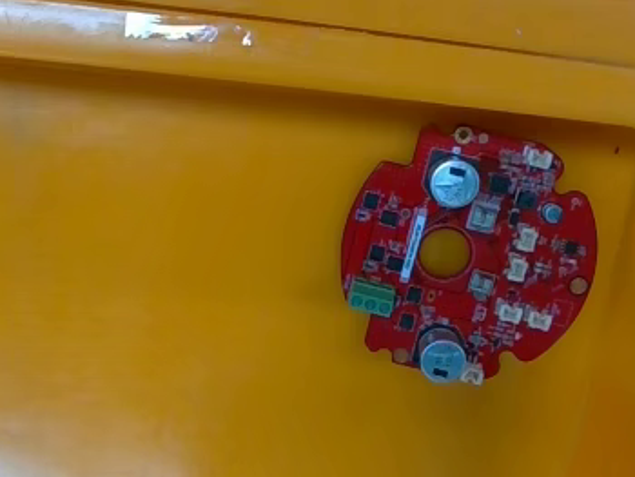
### To bring the round red circuit board near column 532, row 262 to the yellow bin near column 147, row 44, should the robot move it toward the left or the right side of the image?
Left

### Say whether the round red circuit board near column 532, row 262 appears up or down from the yellow bin near column 147, row 44 in the image.
Down

### Does the round red circuit board near column 532, row 262 measure narrower than 0.06 meters? Reply YES or NO.
NO

